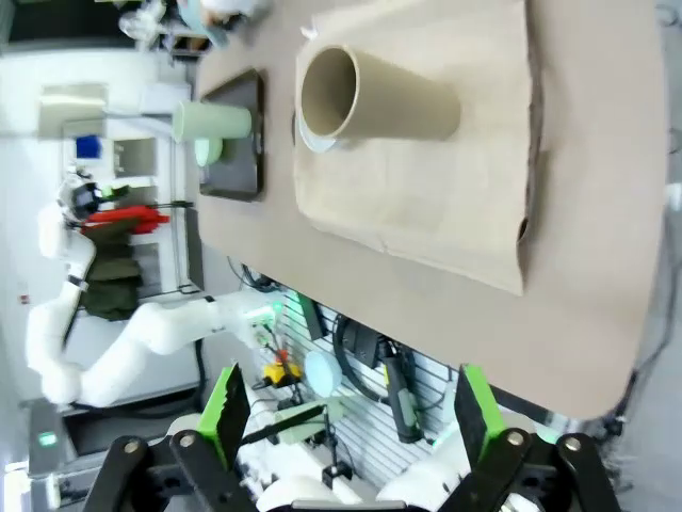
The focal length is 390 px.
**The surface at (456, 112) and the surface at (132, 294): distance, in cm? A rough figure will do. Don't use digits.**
Four hundred ten centimetres

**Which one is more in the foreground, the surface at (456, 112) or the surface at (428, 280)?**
The surface at (456, 112)

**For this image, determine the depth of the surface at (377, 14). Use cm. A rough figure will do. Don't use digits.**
Forty-five centimetres

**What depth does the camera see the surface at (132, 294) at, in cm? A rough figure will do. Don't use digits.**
Three hundred sixty-nine centimetres

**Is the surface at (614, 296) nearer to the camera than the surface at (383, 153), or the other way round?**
The surface at (614, 296)

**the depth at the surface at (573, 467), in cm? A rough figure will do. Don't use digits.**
Eight centimetres

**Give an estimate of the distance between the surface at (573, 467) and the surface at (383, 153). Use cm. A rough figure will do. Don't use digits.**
Forty-six centimetres

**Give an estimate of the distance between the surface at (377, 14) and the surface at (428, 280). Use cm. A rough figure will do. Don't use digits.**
Thirty-six centimetres

